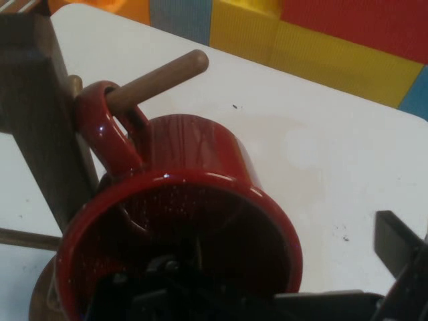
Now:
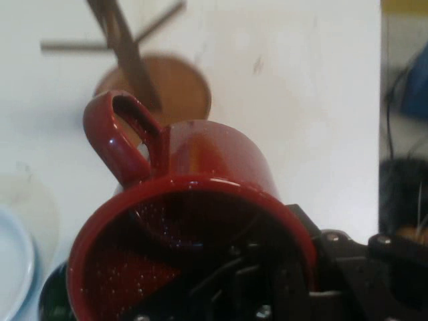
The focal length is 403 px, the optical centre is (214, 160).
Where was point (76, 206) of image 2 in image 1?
out of view
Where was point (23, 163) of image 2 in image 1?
out of view
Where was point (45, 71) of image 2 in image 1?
[7, 207]
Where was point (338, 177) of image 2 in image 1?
out of view
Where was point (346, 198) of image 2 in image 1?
out of view
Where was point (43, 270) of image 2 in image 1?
out of view
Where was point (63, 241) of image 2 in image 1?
out of view
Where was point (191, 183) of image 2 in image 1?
moved
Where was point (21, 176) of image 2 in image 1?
out of view
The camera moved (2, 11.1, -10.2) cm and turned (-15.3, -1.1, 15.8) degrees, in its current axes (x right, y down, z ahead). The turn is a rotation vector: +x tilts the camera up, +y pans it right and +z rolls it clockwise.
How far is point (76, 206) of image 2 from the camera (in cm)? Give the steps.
Same point in image 1: out of view, so can't triangulate
Estimated depth ~ 48.2 cm
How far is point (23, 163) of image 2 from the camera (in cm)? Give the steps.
Same point in image 1: out of view, so can't triangulate
Estimated depth ~ 50.6 cm
